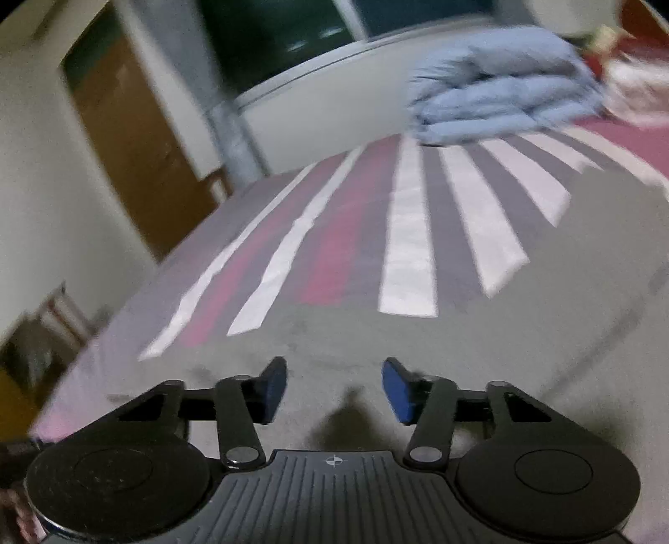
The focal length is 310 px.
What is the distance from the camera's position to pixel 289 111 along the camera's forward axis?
4.852 feet

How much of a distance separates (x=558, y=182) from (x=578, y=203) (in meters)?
0.070

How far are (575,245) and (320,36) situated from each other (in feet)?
5.459

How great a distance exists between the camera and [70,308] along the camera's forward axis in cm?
144.9

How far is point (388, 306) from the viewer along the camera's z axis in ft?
0.946

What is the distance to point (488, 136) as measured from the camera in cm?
58.6

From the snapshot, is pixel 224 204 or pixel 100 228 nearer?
pixel 224 204

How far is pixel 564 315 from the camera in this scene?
7.40 inches

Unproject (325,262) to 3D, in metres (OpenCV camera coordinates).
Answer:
(-0.010, -0.038, 0.414)

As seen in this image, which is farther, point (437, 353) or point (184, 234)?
point (184, 234)

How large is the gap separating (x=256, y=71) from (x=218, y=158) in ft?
1.871

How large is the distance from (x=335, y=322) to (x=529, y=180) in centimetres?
35.0

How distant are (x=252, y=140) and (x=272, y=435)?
1700 millimetres

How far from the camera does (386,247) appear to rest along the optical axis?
0.380 meters

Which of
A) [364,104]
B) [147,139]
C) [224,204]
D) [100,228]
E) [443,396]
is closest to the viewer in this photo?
[443,396]

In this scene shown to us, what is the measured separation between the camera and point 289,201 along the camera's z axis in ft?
2.581

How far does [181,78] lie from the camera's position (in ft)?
4.265

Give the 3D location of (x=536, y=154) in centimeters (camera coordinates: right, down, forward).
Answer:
(36.6, -24.6, 43.7)

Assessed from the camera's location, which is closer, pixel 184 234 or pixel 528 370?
pixel 528 370

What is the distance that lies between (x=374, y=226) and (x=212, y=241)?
51.9cm

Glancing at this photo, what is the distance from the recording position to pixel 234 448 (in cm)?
5.9

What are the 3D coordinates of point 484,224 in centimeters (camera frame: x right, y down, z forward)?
(17.9, -7.8, 33.4)

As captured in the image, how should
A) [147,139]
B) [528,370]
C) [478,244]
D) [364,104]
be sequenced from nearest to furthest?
[528,370] → [478,244] → [364,104] → [147,139]
